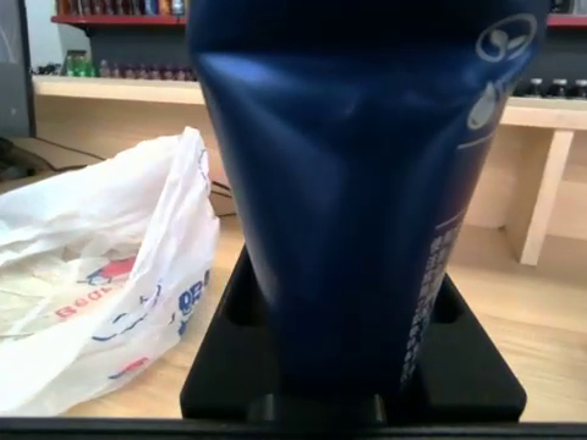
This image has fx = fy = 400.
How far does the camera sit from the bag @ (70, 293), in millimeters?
Close to 380 millimeters.
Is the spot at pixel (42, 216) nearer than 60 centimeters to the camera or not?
yes
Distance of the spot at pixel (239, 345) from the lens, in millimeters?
The depth is 77 millimeters.
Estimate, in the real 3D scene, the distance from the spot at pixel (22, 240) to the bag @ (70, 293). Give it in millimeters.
I'd say 101 millimeters.
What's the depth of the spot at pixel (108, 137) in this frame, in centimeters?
Maybe 67.5 centimeters.
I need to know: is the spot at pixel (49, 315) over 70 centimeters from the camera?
no
